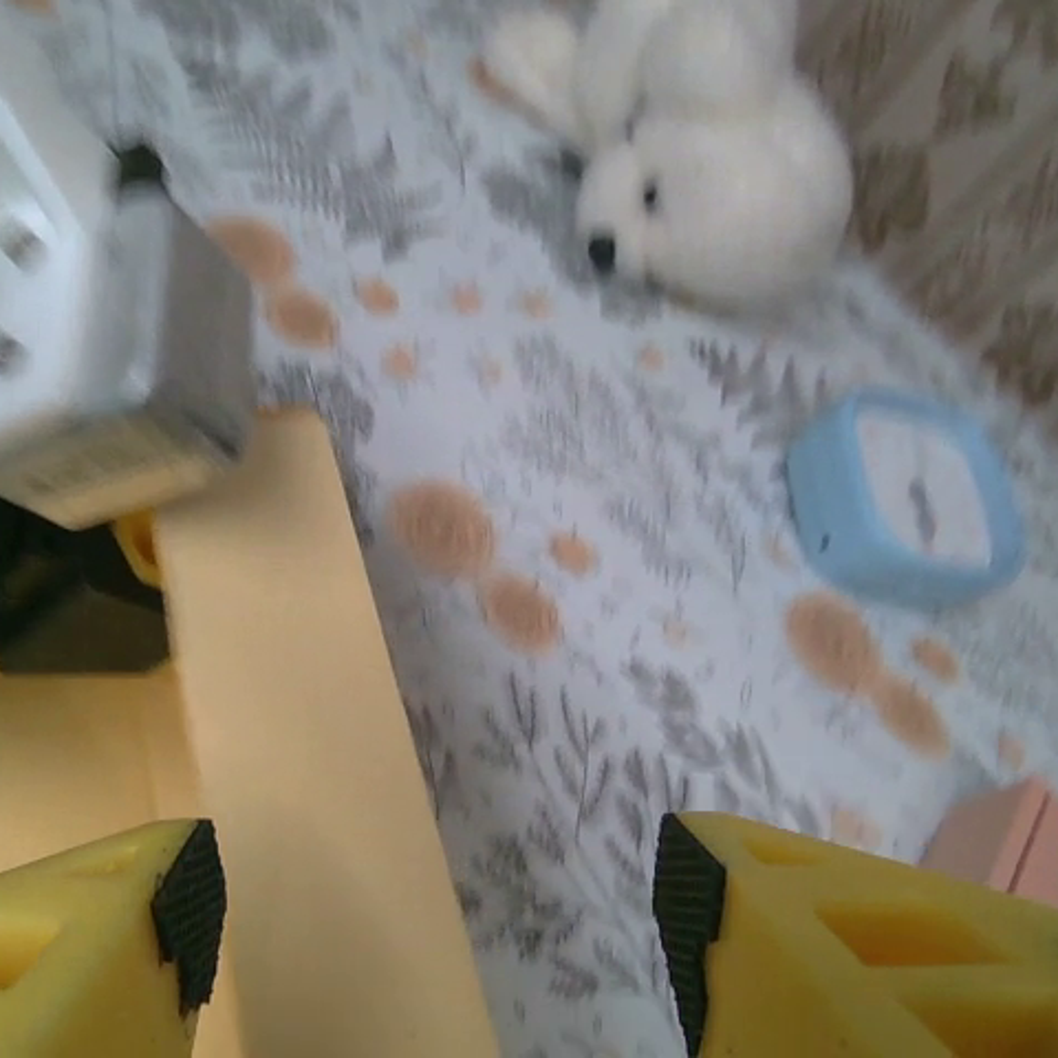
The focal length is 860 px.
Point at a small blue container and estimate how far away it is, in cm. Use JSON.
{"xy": [907, 519], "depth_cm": 36.4}
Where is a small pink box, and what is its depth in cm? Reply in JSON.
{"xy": [1015, 838], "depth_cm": 27.8}
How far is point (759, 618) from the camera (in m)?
0.347
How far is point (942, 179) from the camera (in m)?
0.527
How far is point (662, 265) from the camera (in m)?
0.413
